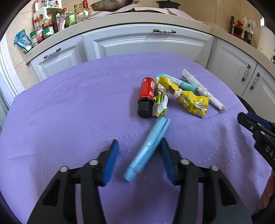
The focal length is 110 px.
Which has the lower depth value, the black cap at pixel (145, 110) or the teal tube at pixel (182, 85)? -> Closer: the black cap
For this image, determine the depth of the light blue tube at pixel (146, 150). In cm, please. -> The depth is 10.2 cm.
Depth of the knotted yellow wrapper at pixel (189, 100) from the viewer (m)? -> I'd say 0.140 m.
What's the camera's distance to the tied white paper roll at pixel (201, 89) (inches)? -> 6.6 in, roughly.
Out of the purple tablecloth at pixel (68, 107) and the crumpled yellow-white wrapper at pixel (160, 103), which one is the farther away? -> The purple tablecloth is more distant.
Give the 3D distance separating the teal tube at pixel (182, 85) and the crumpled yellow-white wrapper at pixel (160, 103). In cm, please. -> Around 8.4 cm, point to point.
